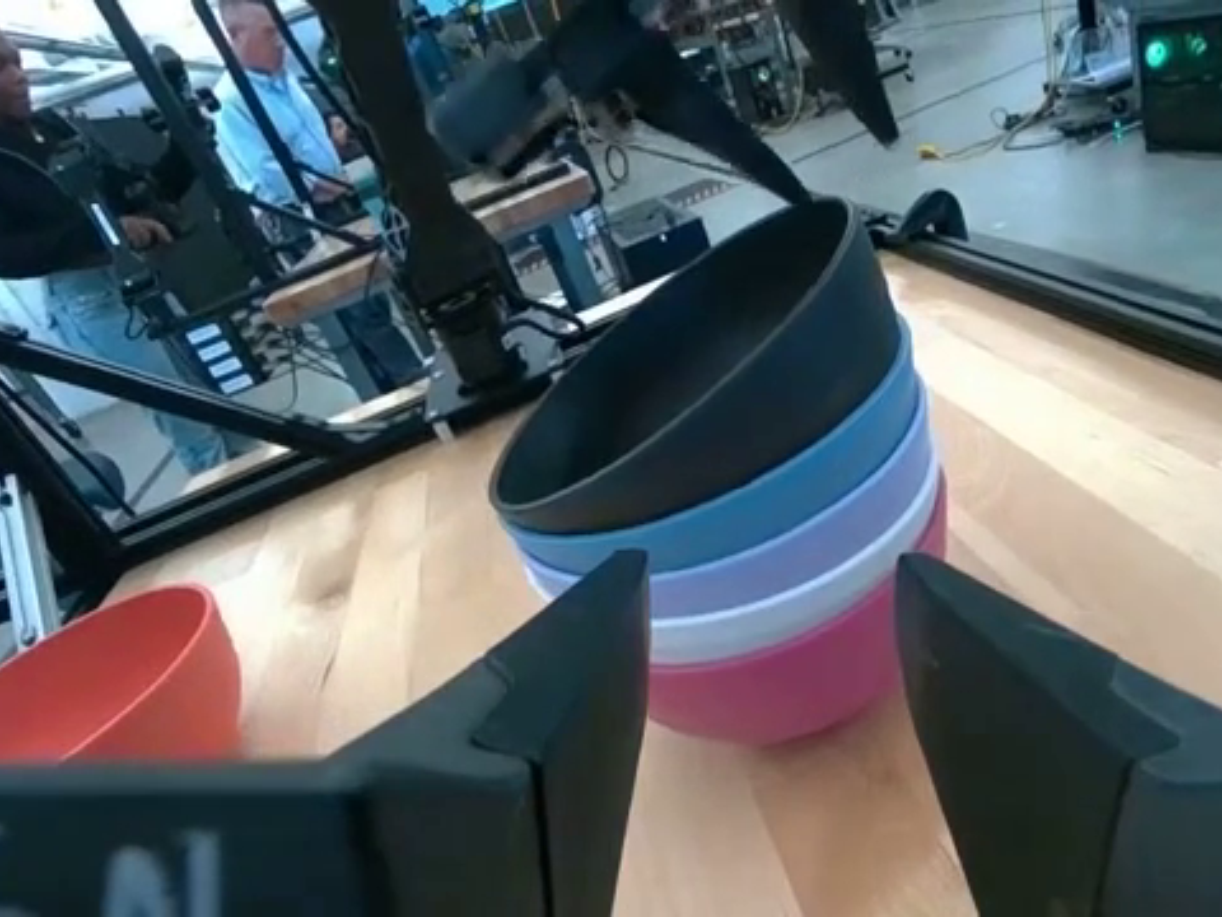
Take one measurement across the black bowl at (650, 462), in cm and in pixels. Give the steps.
True span: about 12.5 cm
Edges: (511, 521), (876, 265)
Apparent span = sqrt((876 - 511)^2 + (521 - 265)^2) = 446 px
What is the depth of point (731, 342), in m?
0.326
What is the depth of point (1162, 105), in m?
3.155
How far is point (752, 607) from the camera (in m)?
0.221
